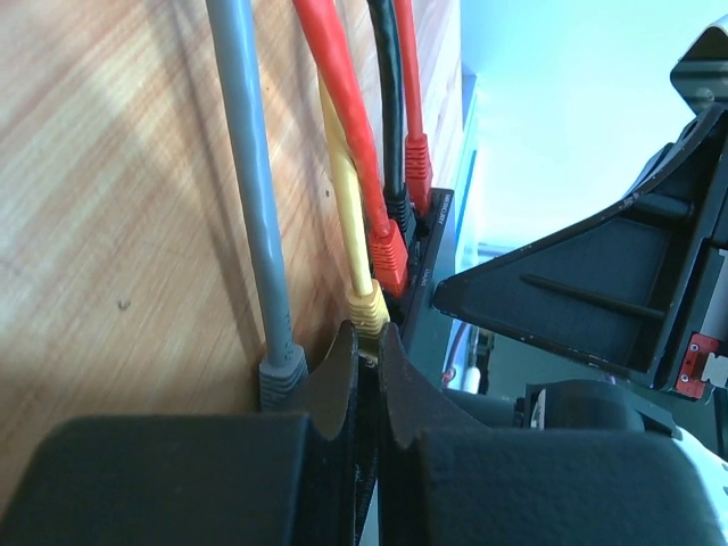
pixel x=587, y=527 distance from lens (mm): 29
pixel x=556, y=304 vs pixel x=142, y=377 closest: pixel x=142, y=377
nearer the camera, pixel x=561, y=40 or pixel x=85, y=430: pixel x=85, y=430
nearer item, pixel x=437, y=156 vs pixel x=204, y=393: pixel x=204, y=393
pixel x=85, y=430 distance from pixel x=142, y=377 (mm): 41
